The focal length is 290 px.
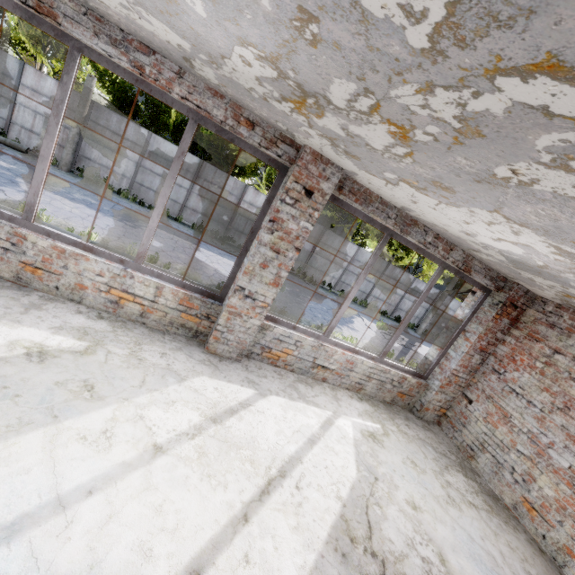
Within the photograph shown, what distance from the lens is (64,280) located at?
3740 mm

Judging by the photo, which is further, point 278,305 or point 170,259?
point 278,305

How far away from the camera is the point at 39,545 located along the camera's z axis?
1.72 meters

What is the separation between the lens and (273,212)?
378 cm

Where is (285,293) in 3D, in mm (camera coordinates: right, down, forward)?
(-111, 289, 14250)

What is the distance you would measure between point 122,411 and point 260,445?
1479mm

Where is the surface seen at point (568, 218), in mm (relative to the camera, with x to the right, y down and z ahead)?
(1830, -448, 1874)

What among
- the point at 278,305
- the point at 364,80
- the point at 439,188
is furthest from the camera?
the point at 278,305

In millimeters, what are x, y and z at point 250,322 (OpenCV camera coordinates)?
(-557, 516, 4293)

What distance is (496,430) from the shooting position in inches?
200

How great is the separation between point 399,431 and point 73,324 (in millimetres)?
5225

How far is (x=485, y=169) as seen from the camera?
1.82 m

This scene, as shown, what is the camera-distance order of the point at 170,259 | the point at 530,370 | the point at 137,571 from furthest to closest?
1. the point at 170,259
2. the point at 530,370
3. the point at 137,571

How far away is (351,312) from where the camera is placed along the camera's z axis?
58.7 ft

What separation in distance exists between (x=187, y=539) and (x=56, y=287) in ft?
11.0

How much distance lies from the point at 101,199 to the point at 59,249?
463 inches

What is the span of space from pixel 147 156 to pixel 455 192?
17.5 metres

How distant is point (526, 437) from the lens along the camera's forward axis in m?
4.68

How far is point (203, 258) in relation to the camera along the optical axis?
12.8 m

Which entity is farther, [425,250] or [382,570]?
[425,250]

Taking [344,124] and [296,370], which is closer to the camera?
[344,124]

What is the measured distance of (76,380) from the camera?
9.29ft

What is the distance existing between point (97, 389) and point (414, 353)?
1635cm
